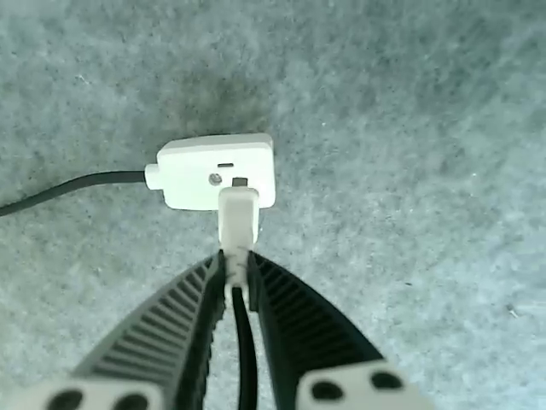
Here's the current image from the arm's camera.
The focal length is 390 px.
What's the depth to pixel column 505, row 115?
161 mm
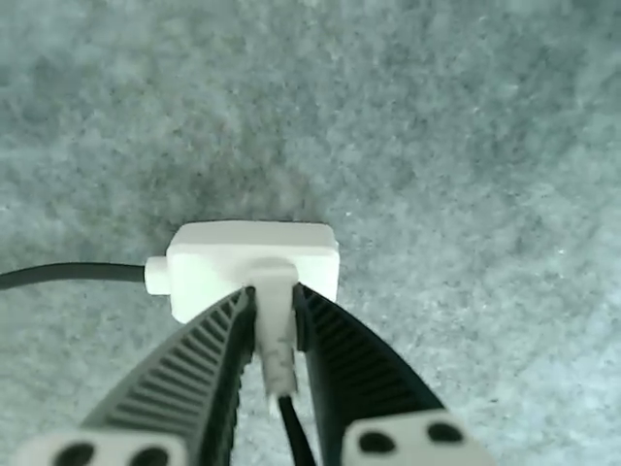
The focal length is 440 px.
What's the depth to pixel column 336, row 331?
110 mm
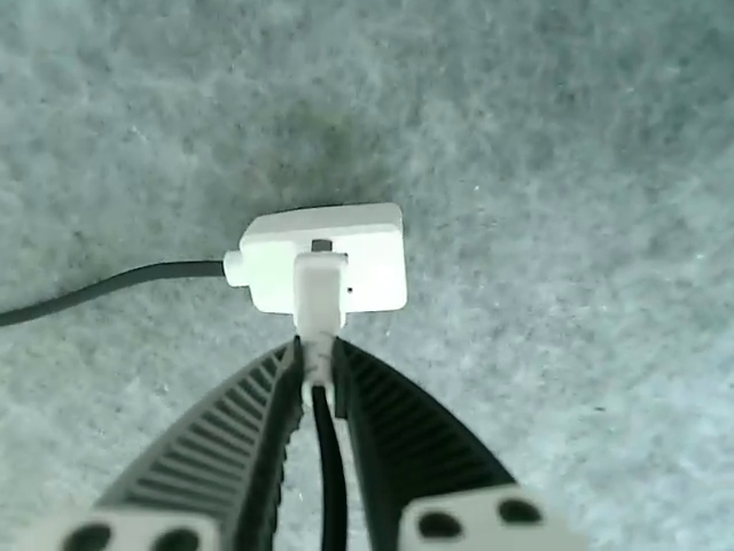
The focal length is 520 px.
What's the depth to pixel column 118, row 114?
137 mm
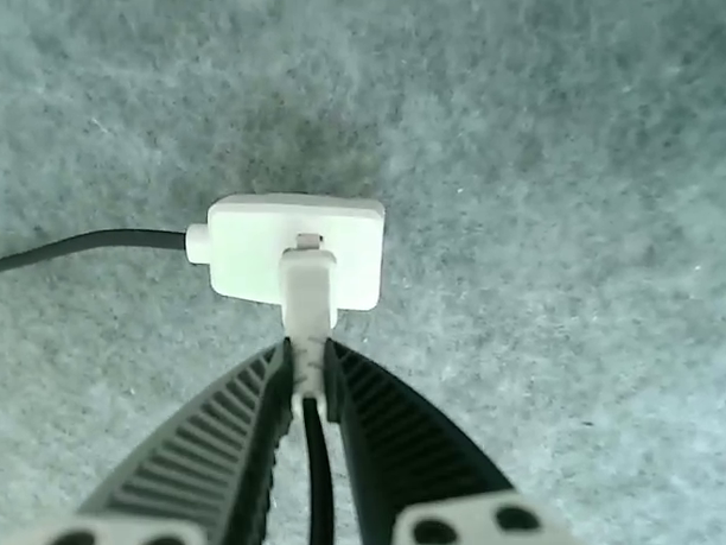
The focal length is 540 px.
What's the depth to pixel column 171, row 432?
99 mm
